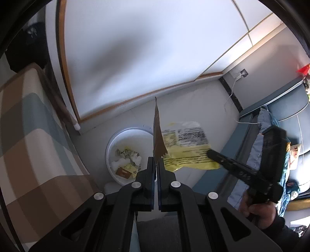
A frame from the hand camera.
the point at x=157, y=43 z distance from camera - 24.7 centimetres
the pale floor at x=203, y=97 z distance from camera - 93.5 centimetres
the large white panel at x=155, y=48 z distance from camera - 26.5 centimetres
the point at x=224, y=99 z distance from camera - 111.0 centimetres
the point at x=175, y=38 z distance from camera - 25.4 centimetres
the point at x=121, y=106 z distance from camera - 49.3 centimetres
